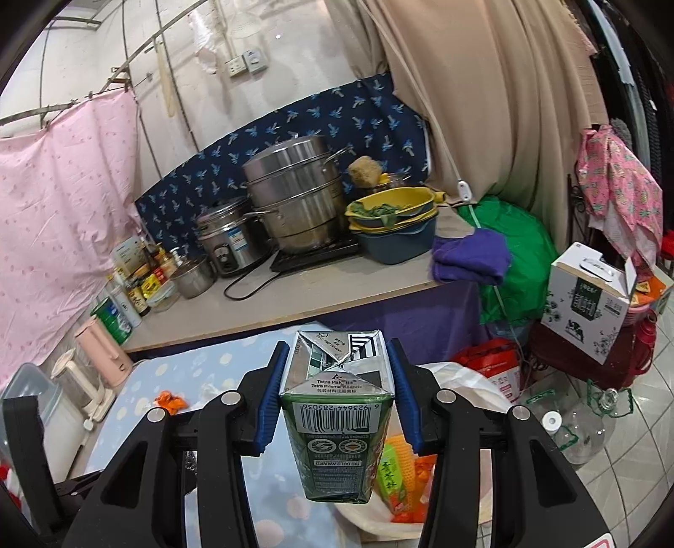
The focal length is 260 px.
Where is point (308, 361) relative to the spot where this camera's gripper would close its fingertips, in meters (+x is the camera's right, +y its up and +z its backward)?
(-0.013, 0.006, 0.031)

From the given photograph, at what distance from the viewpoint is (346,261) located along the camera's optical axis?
73.7 centimetres

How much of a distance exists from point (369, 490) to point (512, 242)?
0.776m

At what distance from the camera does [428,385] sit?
8.0 centimetres

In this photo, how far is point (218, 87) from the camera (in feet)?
2.801

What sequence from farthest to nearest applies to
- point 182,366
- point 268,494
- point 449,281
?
point 182,366, point 449,281, point 268,494

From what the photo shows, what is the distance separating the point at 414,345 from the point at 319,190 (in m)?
0.524

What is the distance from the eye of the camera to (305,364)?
0.097 m

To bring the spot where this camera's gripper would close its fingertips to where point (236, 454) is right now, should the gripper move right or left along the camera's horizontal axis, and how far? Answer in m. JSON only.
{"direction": "left", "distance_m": 0.028}

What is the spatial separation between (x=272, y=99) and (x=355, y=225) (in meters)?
0.773

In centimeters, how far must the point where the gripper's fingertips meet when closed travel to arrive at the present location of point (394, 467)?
36.9

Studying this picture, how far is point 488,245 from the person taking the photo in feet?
1.696

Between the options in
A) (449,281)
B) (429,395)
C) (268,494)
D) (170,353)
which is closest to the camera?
(429,395)

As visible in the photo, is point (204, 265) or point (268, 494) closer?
point (268, 494)

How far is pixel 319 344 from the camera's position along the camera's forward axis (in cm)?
10.9

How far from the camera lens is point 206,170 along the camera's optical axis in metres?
0.961

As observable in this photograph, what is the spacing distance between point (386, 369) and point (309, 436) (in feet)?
0.129

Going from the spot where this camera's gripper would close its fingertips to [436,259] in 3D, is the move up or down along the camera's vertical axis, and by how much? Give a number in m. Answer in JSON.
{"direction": "up", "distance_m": 0.088}

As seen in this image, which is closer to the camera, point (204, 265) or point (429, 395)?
point (429, 395)

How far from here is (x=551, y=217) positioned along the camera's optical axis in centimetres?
74.8

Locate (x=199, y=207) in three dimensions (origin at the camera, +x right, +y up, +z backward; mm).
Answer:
(-646, 351, -1057)

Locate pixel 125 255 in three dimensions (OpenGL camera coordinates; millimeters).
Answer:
(-1060, 139, -975)

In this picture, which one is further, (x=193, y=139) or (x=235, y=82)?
(x=193, y=139)

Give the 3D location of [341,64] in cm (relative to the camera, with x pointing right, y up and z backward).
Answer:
(1.0, 92.9, -82.0)

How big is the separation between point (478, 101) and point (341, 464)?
98.3 cm

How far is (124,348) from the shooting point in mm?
739

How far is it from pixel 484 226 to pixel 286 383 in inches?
32.24
